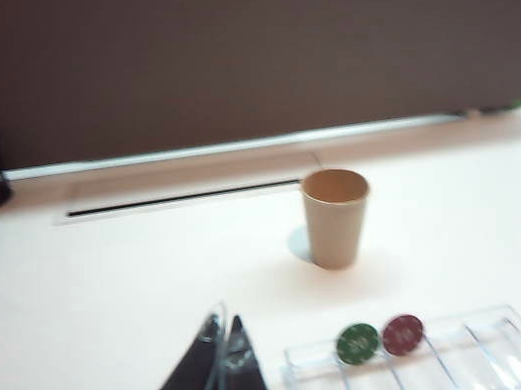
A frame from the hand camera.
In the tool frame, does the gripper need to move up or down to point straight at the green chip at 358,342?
down
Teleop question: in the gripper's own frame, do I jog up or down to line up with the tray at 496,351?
down
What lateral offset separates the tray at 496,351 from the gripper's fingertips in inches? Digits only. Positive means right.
7.9
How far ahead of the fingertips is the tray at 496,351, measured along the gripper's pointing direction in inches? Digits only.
7.5
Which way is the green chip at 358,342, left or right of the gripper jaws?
right
